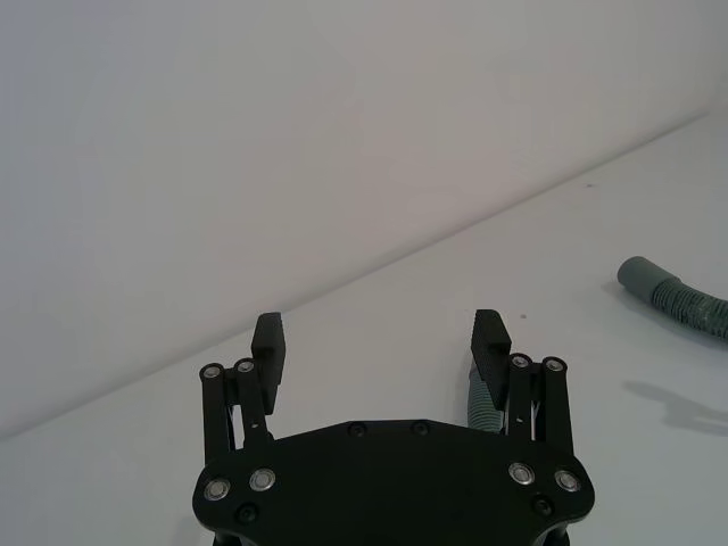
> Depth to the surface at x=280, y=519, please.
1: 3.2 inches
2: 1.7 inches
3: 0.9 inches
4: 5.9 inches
1
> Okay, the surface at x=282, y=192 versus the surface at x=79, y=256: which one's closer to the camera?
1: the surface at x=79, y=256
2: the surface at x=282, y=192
1
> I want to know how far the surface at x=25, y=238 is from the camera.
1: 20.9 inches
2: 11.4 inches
2
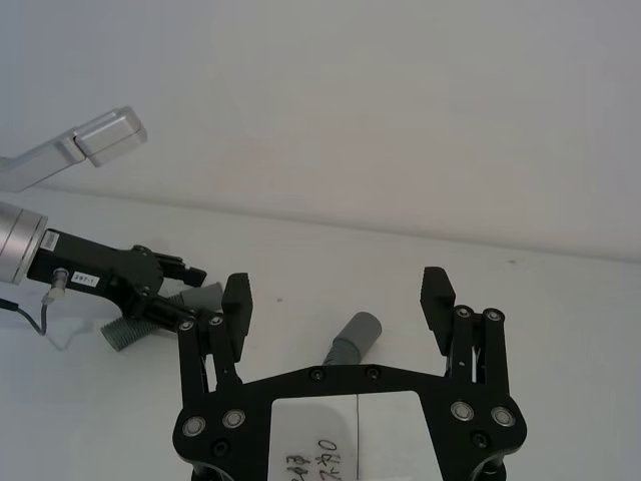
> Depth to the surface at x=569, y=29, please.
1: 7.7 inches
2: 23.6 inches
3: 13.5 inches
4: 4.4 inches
3
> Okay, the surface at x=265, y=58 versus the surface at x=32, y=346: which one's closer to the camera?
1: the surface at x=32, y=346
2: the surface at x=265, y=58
1
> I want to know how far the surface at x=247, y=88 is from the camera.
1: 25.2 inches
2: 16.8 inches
2
